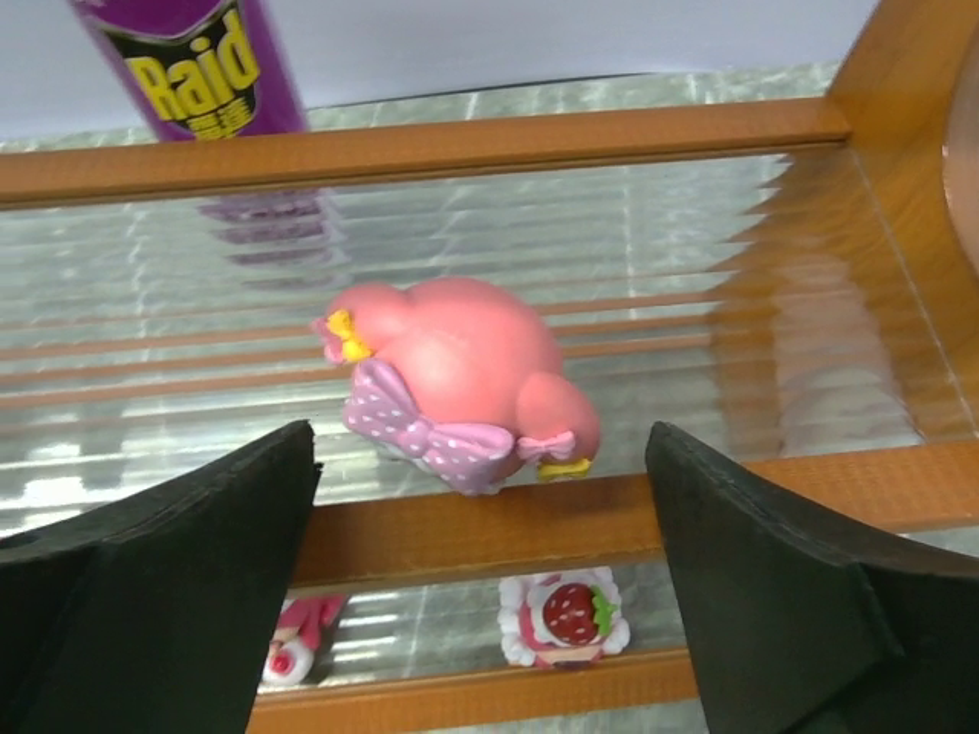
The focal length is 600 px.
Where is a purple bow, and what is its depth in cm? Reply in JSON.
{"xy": [392, 410], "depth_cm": 10.3}
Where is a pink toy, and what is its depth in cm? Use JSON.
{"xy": [291, 650], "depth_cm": 24.5}
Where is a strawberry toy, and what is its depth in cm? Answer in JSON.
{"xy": [559, 617], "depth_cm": 21.4}
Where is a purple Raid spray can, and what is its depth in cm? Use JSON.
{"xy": [207, 61], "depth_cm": 21.5}
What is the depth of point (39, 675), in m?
0.06
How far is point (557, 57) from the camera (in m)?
0.44
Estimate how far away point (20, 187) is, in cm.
18.6
